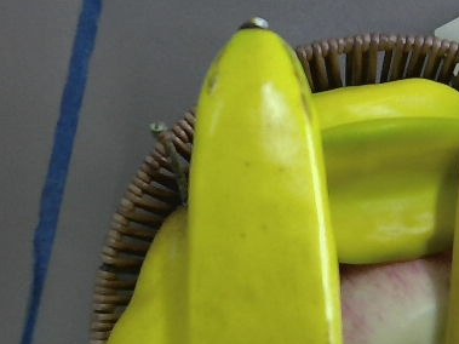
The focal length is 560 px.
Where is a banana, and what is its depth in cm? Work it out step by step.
Position in the image: (264, 324)
Edges: (189, 245), (333, 245)
Size in the image = 333 − 189 = 144 px
Actual size ≈ 3.5 cm
Depth = focal length × actual size / size in the image = 560 × 3.5 / 144 = 13.6 cm
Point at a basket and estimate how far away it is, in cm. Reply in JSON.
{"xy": [363, 58], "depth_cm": 21.8}
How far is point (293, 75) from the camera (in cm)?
14.5
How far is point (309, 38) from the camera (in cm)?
26.1
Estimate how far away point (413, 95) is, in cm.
20.1
